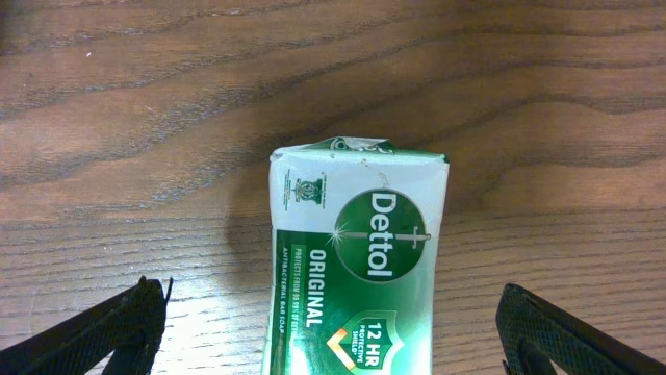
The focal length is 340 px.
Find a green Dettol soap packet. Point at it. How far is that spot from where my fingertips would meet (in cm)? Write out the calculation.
Where the fingertips would meet: at (329, 310), depth ≈ 9.5 cm
Green Dettol soap packet: at (359, 189), depth ≈ 9.8 cm
Forward = object depth - fingertip depth = 9.8 - 9.5 = 0.3 cm
Right of the fingertips ≈ 0.9 cm
Down from the fingertips ≈ -3.4 cm
Total distance = √(forward² + right² + down²) = √(0.3² + 0.9² + (-3.4)²) = 3.5 cm
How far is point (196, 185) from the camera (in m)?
0.126
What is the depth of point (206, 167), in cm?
12.6
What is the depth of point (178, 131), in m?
0.125
